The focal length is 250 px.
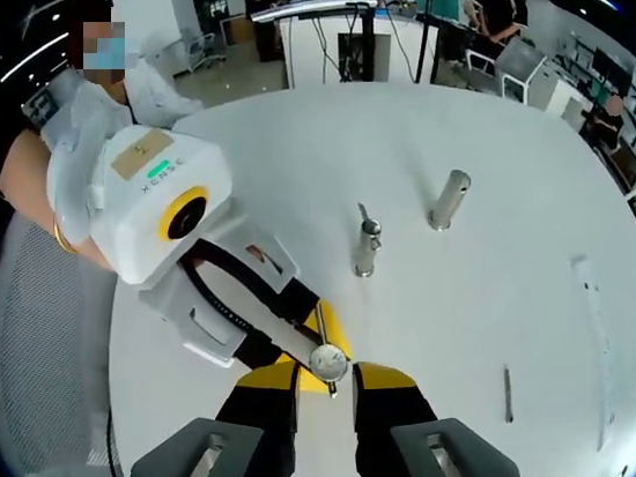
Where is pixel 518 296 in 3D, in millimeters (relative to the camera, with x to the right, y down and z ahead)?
(200, 53, 179)

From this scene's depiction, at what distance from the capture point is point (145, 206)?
0.213ft

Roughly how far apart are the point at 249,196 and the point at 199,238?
0.140 m

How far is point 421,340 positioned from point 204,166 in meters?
0.186

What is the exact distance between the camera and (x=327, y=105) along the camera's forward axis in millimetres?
362

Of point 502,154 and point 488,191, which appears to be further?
point 502,154

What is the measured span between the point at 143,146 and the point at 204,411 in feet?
0.628

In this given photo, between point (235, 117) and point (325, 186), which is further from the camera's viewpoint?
point (235, 117)

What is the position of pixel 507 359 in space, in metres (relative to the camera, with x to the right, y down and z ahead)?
(0.169, 0.103, 0.149)

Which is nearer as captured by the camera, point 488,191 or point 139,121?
point 488,191

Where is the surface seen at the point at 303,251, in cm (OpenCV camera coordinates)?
(-1.3, 1.1, 22.0)

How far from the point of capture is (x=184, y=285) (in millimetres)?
119

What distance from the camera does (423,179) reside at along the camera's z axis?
0.262 meters

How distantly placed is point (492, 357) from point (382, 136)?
0.291 m

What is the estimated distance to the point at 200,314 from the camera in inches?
4.68

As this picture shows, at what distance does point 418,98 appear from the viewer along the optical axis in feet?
1.241

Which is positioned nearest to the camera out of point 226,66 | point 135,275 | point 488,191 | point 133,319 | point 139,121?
point 135,275

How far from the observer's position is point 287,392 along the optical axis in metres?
0.076

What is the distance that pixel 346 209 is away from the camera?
242mm

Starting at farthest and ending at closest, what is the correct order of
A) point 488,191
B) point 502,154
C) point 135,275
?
point 502,154, point 488,191, point 135,275

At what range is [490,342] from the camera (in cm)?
16.0

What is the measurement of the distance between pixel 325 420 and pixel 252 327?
94 millimetres

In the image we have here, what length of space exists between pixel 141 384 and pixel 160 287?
140 millimetres
